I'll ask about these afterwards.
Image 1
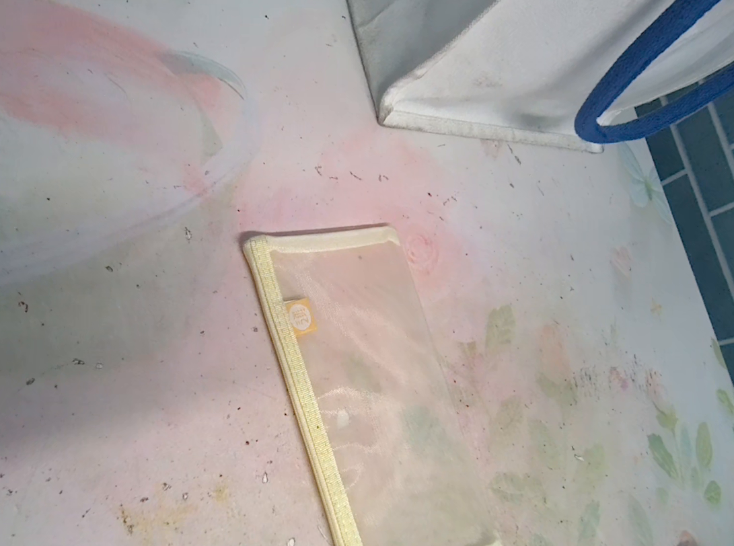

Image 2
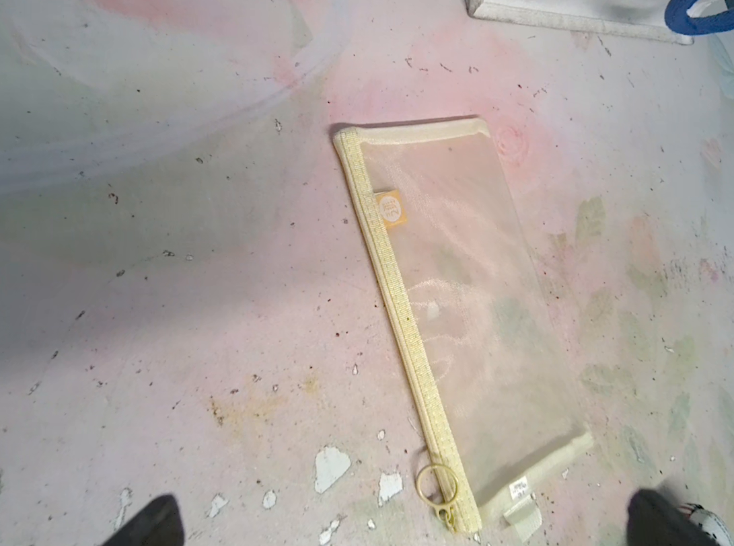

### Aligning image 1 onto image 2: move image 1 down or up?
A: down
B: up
B

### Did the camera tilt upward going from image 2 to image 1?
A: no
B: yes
B

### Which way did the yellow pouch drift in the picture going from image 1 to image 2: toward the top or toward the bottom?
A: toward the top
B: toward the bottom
A

